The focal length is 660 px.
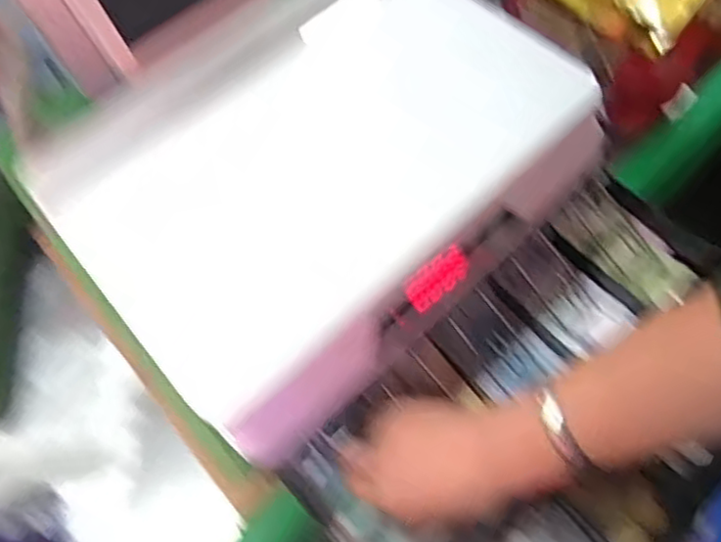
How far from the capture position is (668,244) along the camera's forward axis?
1.882 feet

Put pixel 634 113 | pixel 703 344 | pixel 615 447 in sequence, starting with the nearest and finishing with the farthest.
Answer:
1. pixel 703 344
2. pixel 615 447
3. pixel 634 113

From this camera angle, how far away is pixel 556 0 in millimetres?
615

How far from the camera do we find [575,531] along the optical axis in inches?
19.26

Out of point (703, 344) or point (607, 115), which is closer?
point (703, 344)

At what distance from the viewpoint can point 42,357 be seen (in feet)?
2.350

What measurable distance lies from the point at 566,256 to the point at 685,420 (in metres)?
0.243

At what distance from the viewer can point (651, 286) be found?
1.886ft

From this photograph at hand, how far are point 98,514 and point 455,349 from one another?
1.445 feet

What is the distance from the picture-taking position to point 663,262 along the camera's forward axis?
1.885ft

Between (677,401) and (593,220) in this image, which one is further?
(593,220)

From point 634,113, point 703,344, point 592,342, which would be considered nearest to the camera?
point 703,344

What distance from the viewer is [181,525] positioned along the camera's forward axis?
0.765m

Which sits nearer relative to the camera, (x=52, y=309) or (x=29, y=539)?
(x=29, y=539)

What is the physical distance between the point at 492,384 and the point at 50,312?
0.477 metres

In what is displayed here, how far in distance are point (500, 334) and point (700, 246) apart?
0.653ft

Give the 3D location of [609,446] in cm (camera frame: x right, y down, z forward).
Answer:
(14.6, 10.1, 38.1)

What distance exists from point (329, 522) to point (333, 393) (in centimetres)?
12.9

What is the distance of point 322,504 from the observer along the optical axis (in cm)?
50.4

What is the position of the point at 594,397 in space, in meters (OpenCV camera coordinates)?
(0.137, 0.073, 0.380)

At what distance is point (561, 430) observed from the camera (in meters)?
0.399

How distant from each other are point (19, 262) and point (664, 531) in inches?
26.09

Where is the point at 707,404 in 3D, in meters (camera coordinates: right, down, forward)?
(0.186, 0.071, 0.345)
